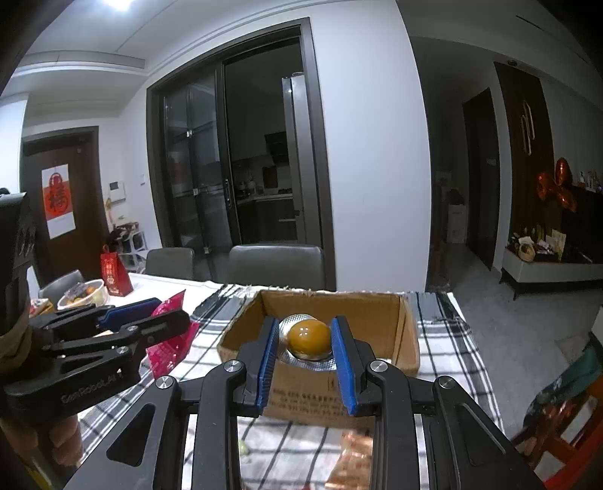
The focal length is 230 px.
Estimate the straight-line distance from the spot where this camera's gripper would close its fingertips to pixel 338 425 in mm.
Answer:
233

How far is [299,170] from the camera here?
1511 mm

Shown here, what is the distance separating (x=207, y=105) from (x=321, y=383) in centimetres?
190.3

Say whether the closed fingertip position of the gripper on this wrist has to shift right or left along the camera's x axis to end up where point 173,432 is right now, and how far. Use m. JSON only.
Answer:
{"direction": "left", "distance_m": 0.040}

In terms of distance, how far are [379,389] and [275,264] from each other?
27.62 inches

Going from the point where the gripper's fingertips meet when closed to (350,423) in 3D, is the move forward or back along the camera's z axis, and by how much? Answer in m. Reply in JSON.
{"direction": "forward", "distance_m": 0.120}

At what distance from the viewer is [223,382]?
6.4cm

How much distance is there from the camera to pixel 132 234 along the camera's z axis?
176.0cm

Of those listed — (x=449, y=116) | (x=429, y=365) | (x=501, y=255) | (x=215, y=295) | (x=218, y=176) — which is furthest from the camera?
(x=449, y=116)

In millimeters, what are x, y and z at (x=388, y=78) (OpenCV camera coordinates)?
(463, -1006, 938)

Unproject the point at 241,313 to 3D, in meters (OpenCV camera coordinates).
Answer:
(-0.089, 0.075, 0.313)

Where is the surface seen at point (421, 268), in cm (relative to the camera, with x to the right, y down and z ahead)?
(71.8, 5.6, 130.2)

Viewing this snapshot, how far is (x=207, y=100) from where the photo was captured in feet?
4.46

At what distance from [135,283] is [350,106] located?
1414mm

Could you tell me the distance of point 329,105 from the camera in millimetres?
1097

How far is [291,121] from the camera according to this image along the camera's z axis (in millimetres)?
1425

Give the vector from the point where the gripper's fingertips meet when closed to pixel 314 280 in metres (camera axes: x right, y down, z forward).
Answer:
(0.029, 0.028, 0.577)

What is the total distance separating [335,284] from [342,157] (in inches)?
31.29

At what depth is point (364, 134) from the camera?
1.11m

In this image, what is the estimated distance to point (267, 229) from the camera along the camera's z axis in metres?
3.61

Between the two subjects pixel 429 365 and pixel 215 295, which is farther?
pixel 215 295

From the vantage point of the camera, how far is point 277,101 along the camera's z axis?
9.703ft

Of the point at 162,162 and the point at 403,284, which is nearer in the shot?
the point at 403,284

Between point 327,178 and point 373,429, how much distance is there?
4.068ft

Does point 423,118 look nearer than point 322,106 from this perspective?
Yes

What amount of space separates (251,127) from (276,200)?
131.0 cm

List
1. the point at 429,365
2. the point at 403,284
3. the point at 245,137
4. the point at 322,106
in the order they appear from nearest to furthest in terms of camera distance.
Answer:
the point at 429,365, the point at 322,106, the point at 403,284, the point at 245,137
